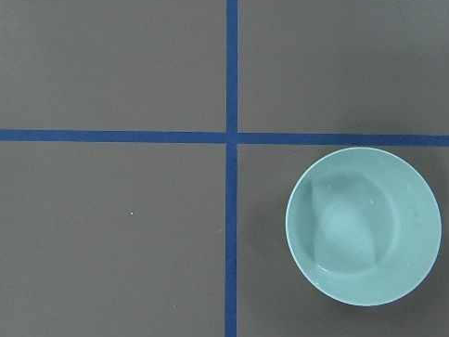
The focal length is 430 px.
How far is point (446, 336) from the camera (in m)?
0.368
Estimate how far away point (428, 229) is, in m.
0.345
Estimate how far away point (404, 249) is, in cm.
36.1
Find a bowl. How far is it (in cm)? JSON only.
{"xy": [365, 224], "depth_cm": 37.4}
